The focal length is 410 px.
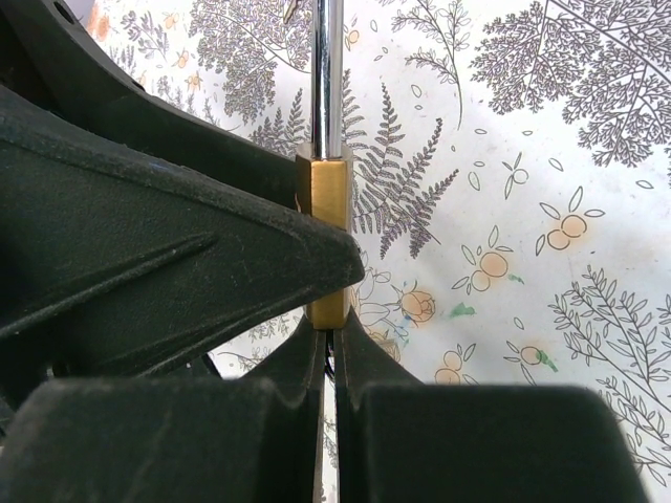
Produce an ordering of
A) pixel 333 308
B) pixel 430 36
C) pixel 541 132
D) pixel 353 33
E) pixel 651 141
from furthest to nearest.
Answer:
1. pixel 353 33
2. pixel 430 36
3. pixel 541 132
4. pixel 651 141
5. pixel 333 308

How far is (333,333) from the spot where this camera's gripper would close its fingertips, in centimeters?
3.8

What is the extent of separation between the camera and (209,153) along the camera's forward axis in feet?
0.48

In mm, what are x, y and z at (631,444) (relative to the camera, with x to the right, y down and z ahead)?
(115, 73, 158)

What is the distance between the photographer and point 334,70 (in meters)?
0.09

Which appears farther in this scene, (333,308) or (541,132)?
(541,132)

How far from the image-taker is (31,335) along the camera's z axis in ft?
0.28

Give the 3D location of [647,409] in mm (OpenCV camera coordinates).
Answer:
(119, 58, 155)

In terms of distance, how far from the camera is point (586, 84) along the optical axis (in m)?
0.17

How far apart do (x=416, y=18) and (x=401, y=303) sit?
15.2 centimetres

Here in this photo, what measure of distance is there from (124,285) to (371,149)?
170mm

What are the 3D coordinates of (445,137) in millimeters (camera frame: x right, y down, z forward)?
(55, -59, 206)

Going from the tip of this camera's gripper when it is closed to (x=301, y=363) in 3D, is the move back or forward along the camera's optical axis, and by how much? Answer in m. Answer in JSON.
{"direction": "back", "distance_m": 0.061}

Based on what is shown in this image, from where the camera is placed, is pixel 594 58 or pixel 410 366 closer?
pixel 594 58

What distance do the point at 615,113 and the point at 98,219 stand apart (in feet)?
0.61

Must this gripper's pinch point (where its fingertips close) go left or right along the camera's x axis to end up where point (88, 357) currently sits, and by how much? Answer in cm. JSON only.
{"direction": "left", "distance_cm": 5.6}

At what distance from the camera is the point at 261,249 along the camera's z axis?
0.09m

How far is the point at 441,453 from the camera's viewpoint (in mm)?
31

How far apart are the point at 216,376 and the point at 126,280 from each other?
0.818ft

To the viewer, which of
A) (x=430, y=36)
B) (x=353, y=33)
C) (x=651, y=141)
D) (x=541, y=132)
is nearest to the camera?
(x=651, y=141)

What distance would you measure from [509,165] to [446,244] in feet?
0.15

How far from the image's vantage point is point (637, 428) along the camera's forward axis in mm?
157

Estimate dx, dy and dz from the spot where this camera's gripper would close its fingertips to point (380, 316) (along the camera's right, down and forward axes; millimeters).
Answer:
(26, 14, 78)

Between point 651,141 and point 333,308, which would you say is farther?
point 651,141

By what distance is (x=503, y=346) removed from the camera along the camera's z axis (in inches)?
7.37

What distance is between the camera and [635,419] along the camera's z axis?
0.16m

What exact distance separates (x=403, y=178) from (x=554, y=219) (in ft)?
0.25
